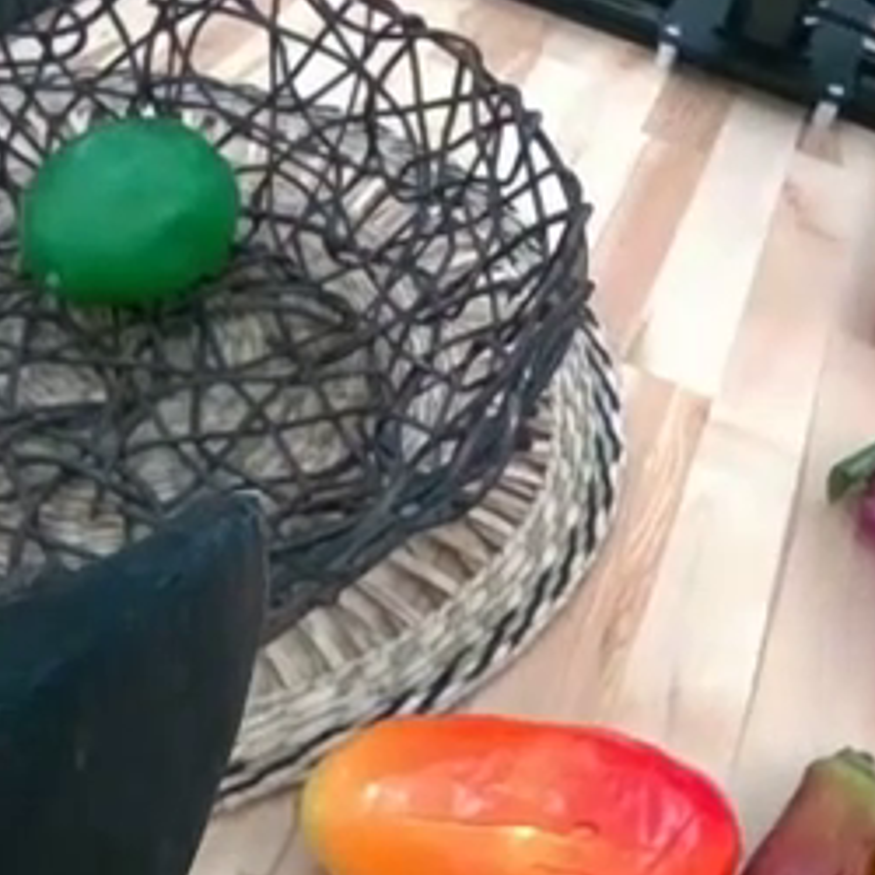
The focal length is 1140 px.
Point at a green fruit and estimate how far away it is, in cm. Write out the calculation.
Position in the image: (134, 190)
Edge pixels: (22, 213), (239, 213)
Size in pixels = 239 - 22 = 217 px
True size ≈ 7.7 cm
Distance = focal length × true size / size in pixels = 1140 × 7.7 / 217 = 40.5 cm
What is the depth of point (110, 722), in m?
0.077
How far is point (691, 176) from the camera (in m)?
0.630
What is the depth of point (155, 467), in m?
0.391
